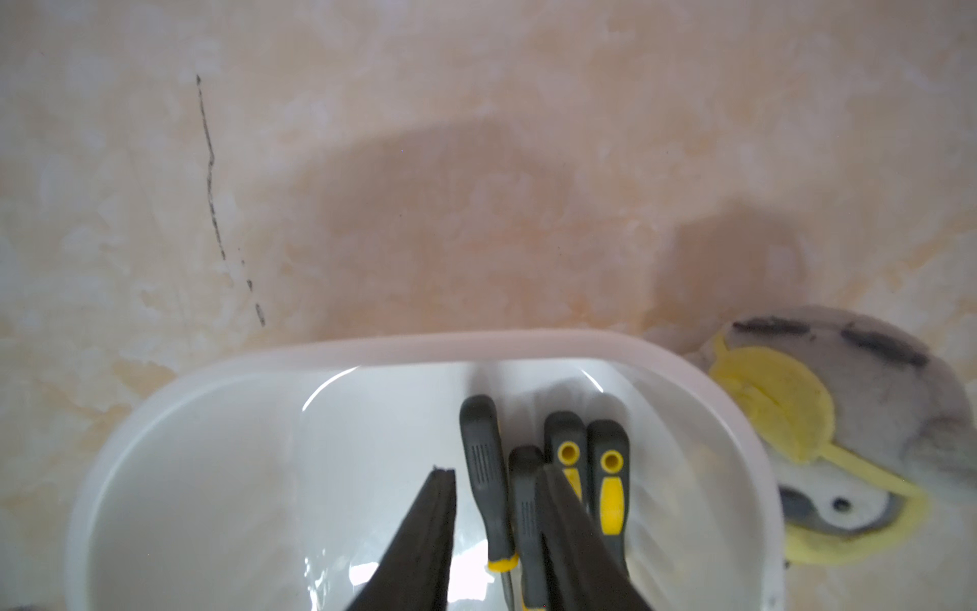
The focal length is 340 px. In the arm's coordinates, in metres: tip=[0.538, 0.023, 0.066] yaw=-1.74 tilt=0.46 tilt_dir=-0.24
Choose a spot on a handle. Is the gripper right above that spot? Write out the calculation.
Handle: pixel (480, 421)
Going straight down, the gripper lands at: (489, 449)
Gap right in the image ≈ -0.004 m
Gap up in the image ≈ 0.010 m
Image right, in the arm's axes = (cos(yaw), sin(yaw)) = (cos(-1.74), sin(-1.74)) = (-0.168, -0.986)
Image up, in the arm's axes = (-sin(yaw), cos(yaw)) = (0.986, -0.168)
Move = gap right * image right + gap up * image up = -0.004 * (-0.168, -0.986) + 0.010 * (0.986, -0.168) = (0.011, 0.002) m
New position = tip + move = (0.538, 0.023) + (0.011, 0.002) = (0.549, 0.025) m
Length of the move = sqrt(0.011^2 + 0.002^2) = 0.011 m
Lined up (within 0.02 m)? 0.011 < 0.02, so yes
